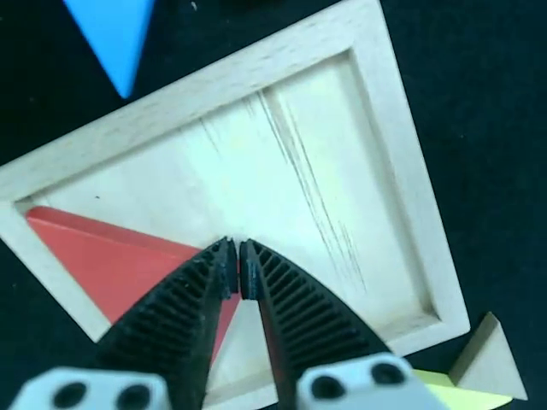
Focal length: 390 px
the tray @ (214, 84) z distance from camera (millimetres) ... 113
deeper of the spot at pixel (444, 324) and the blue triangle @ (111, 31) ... spot at pixel (444, 324)
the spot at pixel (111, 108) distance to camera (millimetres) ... 117
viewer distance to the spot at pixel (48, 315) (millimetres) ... 145
